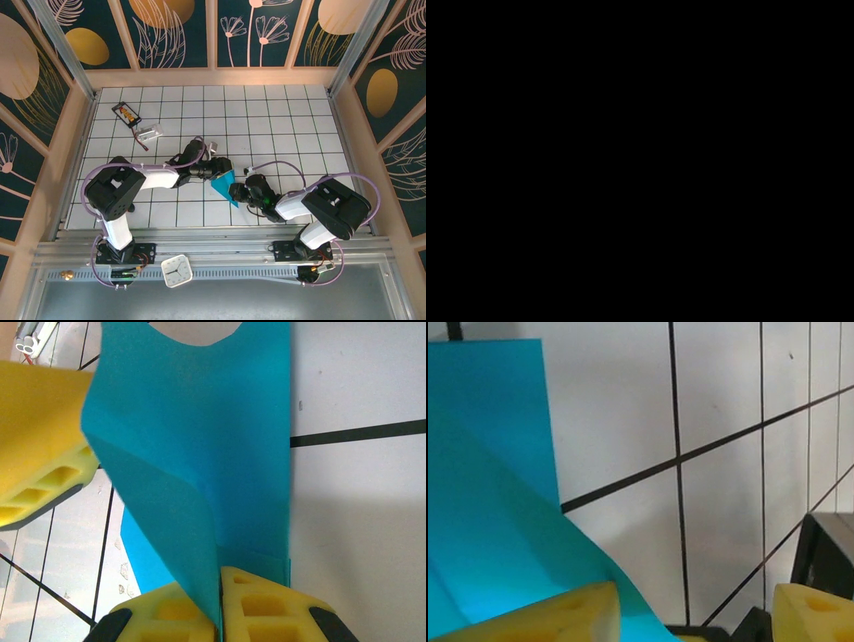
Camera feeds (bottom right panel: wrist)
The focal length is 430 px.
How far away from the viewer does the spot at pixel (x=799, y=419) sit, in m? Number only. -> 0.339
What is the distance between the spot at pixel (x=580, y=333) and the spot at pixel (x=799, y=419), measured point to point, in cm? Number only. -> 24.2
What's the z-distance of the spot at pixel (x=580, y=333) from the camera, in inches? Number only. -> 5.9
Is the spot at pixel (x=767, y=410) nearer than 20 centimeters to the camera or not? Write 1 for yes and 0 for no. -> 0
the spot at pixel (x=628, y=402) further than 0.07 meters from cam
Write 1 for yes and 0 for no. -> 1
